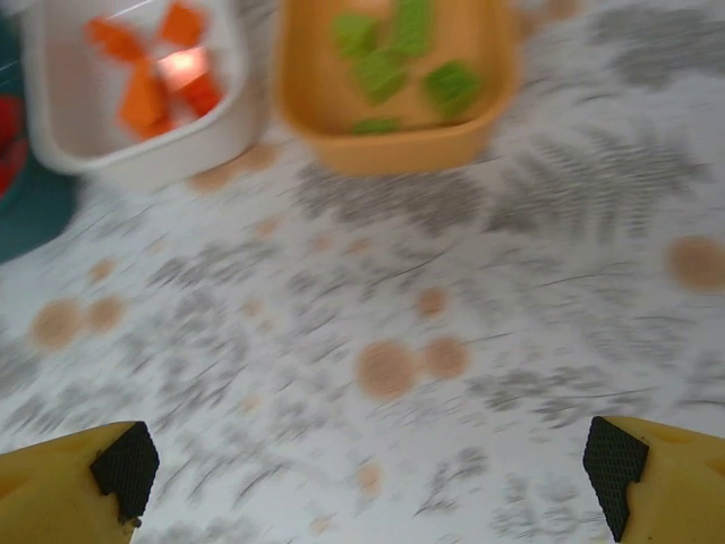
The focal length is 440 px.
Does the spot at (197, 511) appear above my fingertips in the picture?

No.

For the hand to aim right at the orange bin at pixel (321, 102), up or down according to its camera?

Up.

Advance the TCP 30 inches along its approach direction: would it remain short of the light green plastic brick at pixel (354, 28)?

No.

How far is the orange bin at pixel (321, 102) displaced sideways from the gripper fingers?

1.4 inches left.

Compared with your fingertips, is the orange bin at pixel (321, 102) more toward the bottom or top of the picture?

Top.

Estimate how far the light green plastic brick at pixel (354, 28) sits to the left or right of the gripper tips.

0.3 inches left.

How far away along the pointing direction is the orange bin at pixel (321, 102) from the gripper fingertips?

Approximately 12.7 inches.

